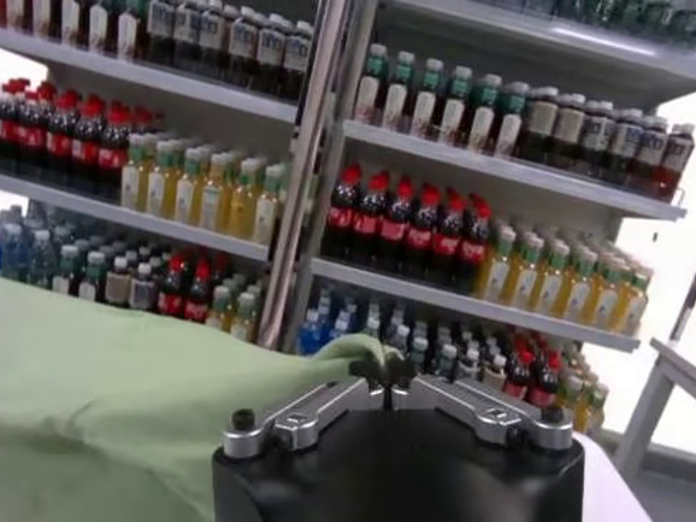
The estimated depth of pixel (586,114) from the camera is 112.9 centimetres.
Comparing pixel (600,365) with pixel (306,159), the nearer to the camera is pixel (306,159).
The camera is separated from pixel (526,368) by 122.1 centimetres.
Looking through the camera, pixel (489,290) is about 120.1 centimetres away.
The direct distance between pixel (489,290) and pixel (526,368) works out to 23.6 centimetres.
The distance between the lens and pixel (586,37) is 108.3 centimetres.
